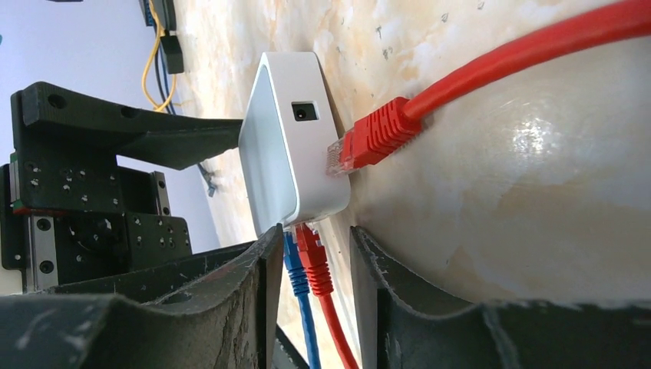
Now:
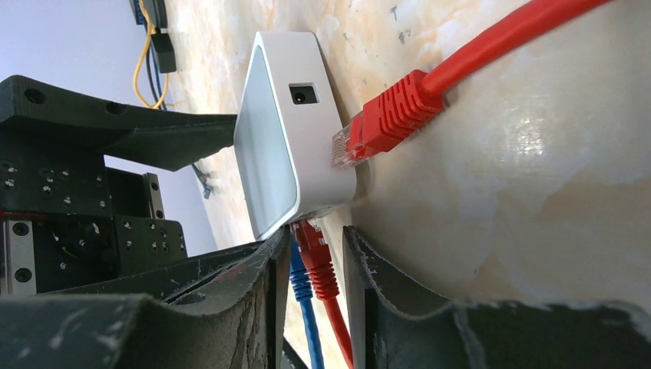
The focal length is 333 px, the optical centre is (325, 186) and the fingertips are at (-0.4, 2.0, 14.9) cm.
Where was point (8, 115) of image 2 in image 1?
[34, 120]
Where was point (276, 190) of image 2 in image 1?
[278, 194]
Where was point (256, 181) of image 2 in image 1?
[260, 185]
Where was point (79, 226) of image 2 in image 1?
[93, 221]
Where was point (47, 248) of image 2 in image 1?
[64, 242]
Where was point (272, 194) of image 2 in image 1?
[274, 197]
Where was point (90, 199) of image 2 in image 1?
[105, 197]
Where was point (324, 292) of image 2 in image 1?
[320, 289]
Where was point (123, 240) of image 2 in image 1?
[133, 235]
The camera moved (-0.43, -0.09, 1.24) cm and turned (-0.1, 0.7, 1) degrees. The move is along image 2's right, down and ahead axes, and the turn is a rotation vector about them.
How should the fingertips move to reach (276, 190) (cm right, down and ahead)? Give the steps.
Match in image 1: (278, 194)
Lens distortion: small
With the camera's turn undone = (278, 194) rotated by (0.1, -0.7, -1) degrees = (274, 194)
Parallax in y = 194 - 190 = 4 px, too small to triangulate
Depth by eye ≈ 13.4 cm
Right of the camera = (x - centre x) × depth / focal length = (276 - 325) × 13.4 / 333 = -2.0 cm
Down from the camera = (y - centre y) × depth / focal length = (190 - 186) × 13.4 / 333 = 0.2 cm
From the fingertips = (right, down, depth) - fingertips = (-2.0, 0.2, 13.4) - (-0.4, 2.0, 14.9) = (-1.6, -1.8, -1.5) cm
Between the fingers? no
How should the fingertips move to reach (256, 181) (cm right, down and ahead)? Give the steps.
Match in image 1: (260, 185)
Lens distortion: small
With the camera's turn undone = (260, 185) rotated by (0.1, -0.7, -1) degrees = (256, 186)
Parallax in y = 186 - 181 = 5 px, too small to triangulate
Depth by eye ≈ 16.3 cm
Right of the camera = (x - centre x) × depth / focal length = (256 - 325) × 16.3 / 333 = -3.4 cm
Down from the camera = (y - centre y) × depth / focal length = (181 - 186) × 16.3 / 333 = -0.2 cm
From the fingertips = (right, down, depth) - fingertips = (-3.4, -0.2, 16.3) - (-0.4, 2.0, 14.9) = (-3.0, -2.2, 1.4) cm
Between the fingers? no
